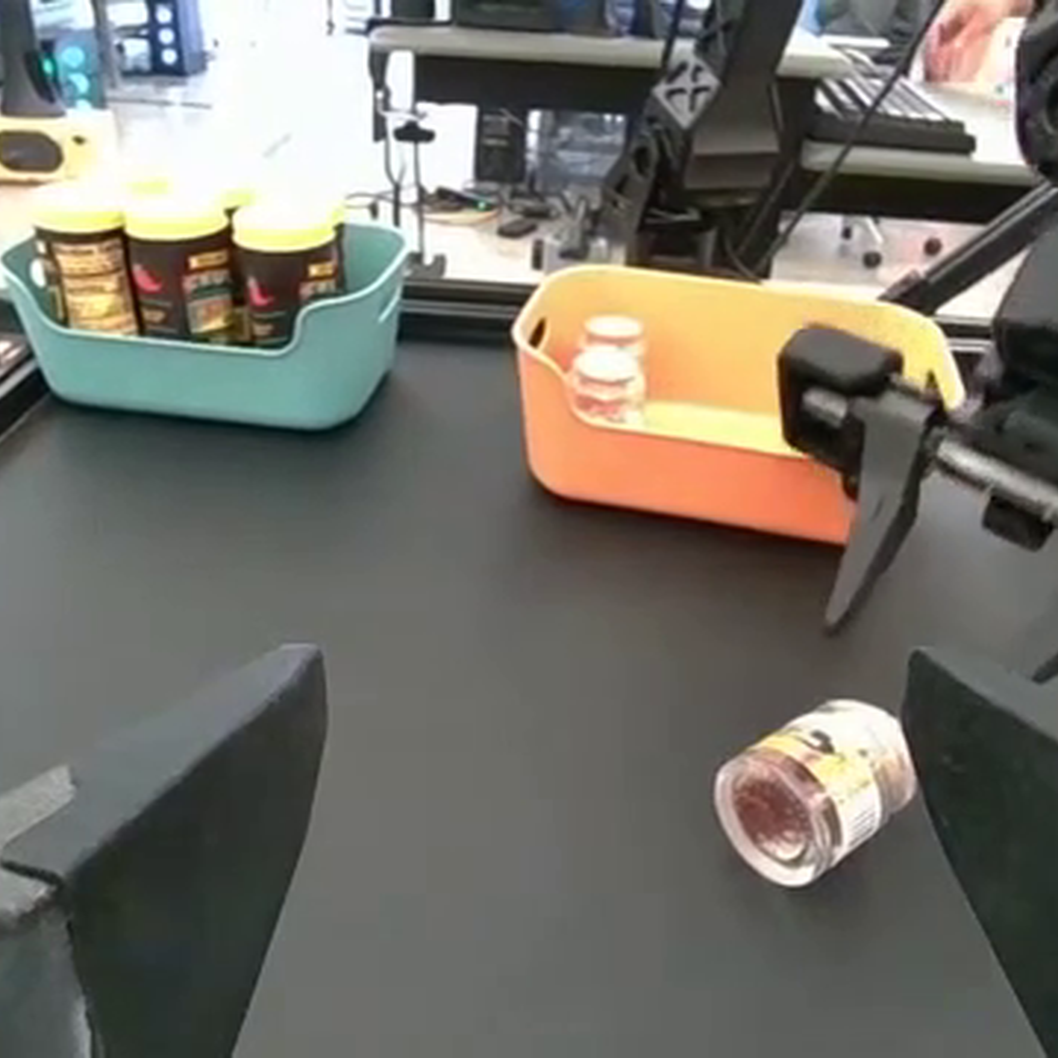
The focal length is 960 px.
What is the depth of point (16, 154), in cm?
358.5
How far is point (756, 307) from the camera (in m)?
0.532
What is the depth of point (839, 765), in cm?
28.2
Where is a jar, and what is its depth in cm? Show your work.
Pixel: (818, 783)
Opposite edges: (780, 730), (856, 845)
Apparent span = sqrt((856 - 780)^2 + (845 - 730)^2) = 138 px
Real span: about 3.9 cm
Distance = focal length * real span / apparent span = 960 * 3.9 / 138 = 27.1 cm
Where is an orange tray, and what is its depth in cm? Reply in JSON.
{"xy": [706, 465], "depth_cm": 44.1}
